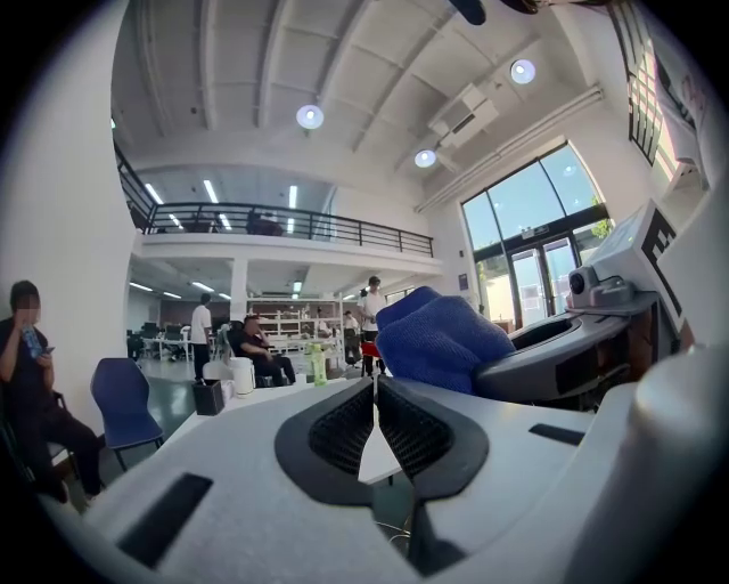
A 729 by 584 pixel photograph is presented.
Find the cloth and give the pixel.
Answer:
(440, 338)

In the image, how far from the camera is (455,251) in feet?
15.54

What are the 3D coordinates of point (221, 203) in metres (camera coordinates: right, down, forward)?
(-3.341, -1.972, 2.908)

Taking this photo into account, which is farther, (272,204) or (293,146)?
(272,204)

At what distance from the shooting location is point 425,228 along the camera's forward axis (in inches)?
222.29

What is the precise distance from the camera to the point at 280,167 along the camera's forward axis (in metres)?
3.53

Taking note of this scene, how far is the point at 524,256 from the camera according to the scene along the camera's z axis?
3.22m

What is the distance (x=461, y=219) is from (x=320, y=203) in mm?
4936

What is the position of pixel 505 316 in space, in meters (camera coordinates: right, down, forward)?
(3.338, 0.625, 3.631)

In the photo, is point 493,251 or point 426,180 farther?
point 426,180

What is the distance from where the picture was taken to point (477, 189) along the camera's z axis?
414.1cm

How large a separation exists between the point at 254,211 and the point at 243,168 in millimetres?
1384

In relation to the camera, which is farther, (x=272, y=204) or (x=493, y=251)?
(x=272, y=204)

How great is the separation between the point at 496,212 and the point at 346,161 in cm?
443.2

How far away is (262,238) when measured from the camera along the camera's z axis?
301.6 centimetres

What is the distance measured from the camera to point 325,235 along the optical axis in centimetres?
394.7

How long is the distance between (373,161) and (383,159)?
1.113 ft

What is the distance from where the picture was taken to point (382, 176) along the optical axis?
16.107 ft
